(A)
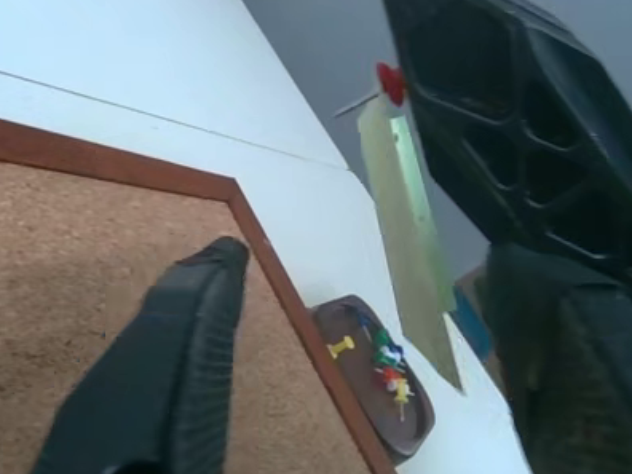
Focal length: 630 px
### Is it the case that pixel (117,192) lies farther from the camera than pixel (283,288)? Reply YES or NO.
NO

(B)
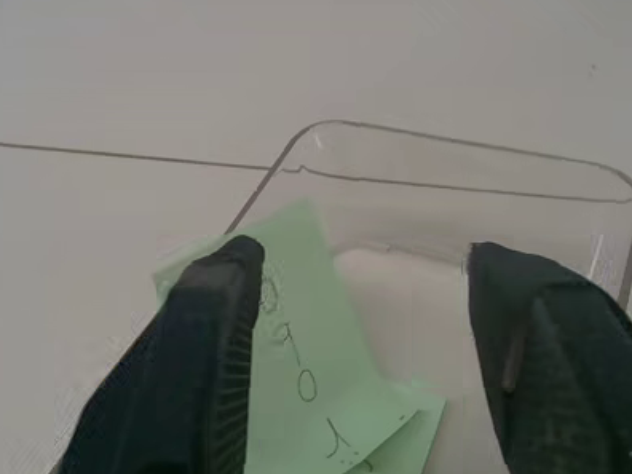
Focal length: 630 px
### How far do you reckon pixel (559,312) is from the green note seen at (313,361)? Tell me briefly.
~13.8cm

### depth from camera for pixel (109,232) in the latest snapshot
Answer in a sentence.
The depth is 28.3cm.

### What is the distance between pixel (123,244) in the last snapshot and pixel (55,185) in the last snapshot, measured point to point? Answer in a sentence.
They're about 7.0cm apart.

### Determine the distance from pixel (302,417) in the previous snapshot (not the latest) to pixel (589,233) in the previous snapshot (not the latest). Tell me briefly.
approx 18.1cm

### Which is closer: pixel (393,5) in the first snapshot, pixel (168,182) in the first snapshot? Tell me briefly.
Going with pixel (393,5) in the first snapshot.

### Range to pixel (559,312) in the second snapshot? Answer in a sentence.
The camera is 7.1cm from pixel (559,312) in the second snapshot.

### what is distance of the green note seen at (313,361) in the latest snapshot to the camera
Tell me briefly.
Roughly 20.2cm from the viewpoint.

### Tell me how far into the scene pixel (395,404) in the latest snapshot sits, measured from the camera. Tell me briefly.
Roughly 20.1cm from the viewpoint.

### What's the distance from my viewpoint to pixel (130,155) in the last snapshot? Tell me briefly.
Roughly 32.6cm from the viewpoint.

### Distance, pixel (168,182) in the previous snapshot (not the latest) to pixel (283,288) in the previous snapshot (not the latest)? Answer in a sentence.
I get 7.8cm.

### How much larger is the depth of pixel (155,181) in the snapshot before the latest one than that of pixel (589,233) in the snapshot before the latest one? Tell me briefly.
Roughly 17.4cm farther from the camera.

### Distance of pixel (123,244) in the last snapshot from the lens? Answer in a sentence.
I'd estimate 27.6cm.

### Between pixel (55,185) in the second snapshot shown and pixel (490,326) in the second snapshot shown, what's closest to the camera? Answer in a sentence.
Pixel (490,326) in the second snapshot shown sits closer.

